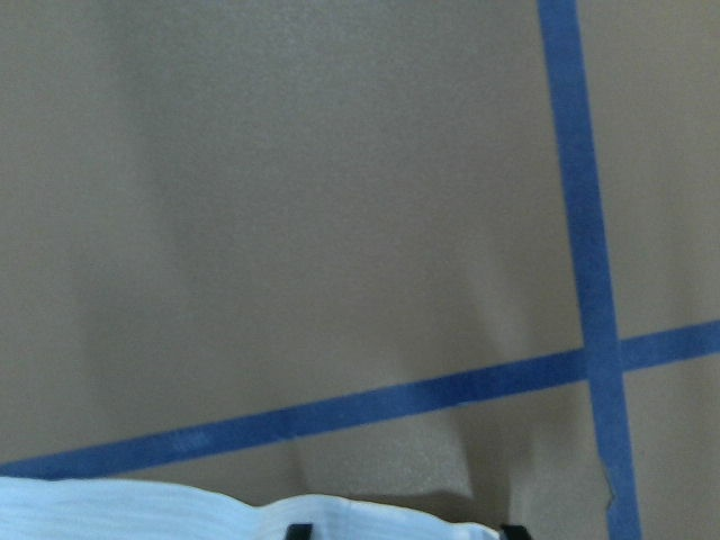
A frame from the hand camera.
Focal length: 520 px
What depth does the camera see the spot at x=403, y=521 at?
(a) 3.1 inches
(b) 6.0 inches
(b) 6.0 inches
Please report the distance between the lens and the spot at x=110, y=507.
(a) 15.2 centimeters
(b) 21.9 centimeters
(a) 15.2 centimeters
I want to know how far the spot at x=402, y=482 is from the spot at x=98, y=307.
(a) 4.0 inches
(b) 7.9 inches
(a) 4.0 inches
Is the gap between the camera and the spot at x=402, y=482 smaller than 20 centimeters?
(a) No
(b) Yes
(b) Yes
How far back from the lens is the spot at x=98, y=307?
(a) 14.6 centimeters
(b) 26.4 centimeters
(a) 14.6 centimeters
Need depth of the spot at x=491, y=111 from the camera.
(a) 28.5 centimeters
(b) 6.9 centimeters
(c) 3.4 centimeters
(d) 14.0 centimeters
(d) 14.0 centimeters
